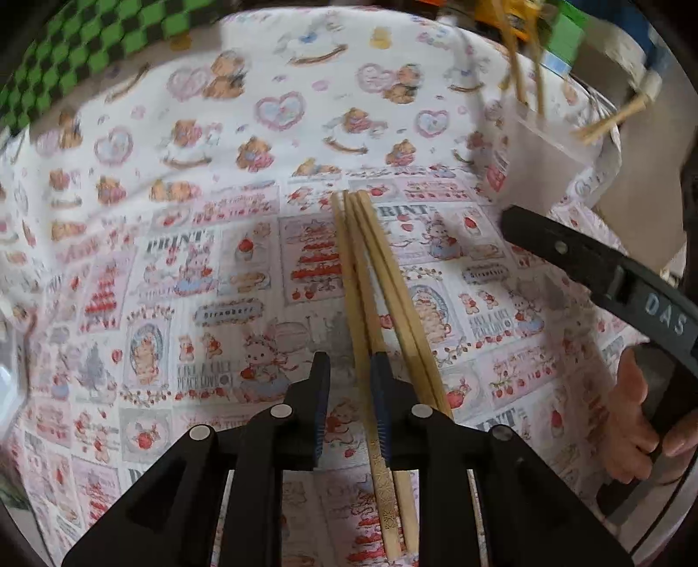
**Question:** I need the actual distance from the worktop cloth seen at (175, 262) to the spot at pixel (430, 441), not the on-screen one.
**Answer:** I get 189 millimeters.

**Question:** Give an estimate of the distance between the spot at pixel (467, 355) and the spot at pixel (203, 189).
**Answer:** approx 238 millimeters

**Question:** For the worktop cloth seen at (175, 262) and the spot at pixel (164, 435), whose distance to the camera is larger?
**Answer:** The worktop cloth seen at (175, 262) is more distant.

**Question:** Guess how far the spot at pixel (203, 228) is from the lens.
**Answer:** About 181 millimeters.

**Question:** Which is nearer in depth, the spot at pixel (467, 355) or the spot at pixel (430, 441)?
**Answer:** the spot at pixel (430, 441)

